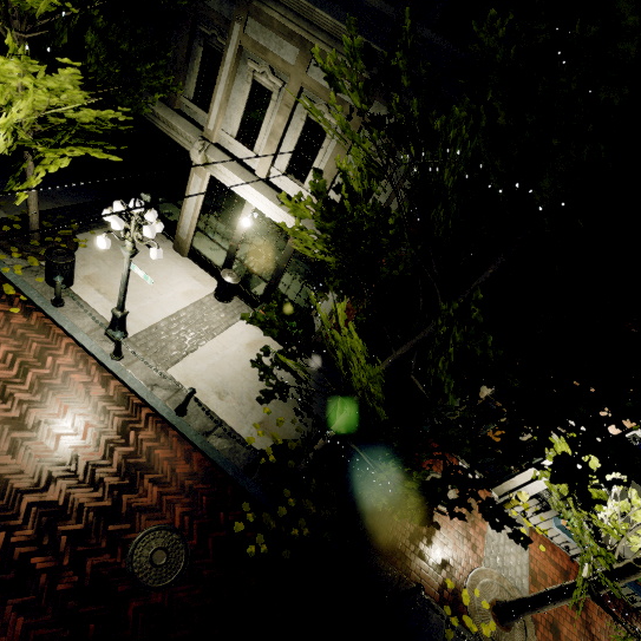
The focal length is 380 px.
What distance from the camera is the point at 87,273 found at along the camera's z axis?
973 cm

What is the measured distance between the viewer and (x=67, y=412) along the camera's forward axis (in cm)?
724

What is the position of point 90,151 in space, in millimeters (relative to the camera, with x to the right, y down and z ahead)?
(-4125, -3003, 6607)

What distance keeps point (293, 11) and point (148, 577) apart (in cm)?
1085

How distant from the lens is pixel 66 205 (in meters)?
11.1

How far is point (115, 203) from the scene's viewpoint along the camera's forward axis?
682 cm

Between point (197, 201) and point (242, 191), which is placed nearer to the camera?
point (242, 191)

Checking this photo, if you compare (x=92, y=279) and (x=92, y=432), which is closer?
(x=92, y=432)

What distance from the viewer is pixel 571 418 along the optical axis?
11.3ft

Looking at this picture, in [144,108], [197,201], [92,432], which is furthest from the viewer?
[197,201]

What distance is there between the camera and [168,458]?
24.7 feet

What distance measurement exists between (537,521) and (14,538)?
1250 cm

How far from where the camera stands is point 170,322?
9.86m

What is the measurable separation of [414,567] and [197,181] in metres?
11.1

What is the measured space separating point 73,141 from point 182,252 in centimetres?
496

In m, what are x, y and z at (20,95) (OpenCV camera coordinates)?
(-4.86, -3.64, 5.95)

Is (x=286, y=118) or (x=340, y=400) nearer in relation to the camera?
(x=340, y=400)

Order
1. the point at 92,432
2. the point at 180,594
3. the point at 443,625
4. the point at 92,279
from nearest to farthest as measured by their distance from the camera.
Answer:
1. the point at 180,594
2. the point at 92,432
3. the point at 443,625
4. the point at 92,279

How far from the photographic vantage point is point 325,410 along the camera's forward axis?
33.6 ft

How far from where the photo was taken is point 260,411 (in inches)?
363

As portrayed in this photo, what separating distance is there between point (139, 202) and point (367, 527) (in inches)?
323

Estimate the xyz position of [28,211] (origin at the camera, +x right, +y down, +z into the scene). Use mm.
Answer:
(-7325, -2711, 9141)

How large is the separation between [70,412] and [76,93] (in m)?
5.79
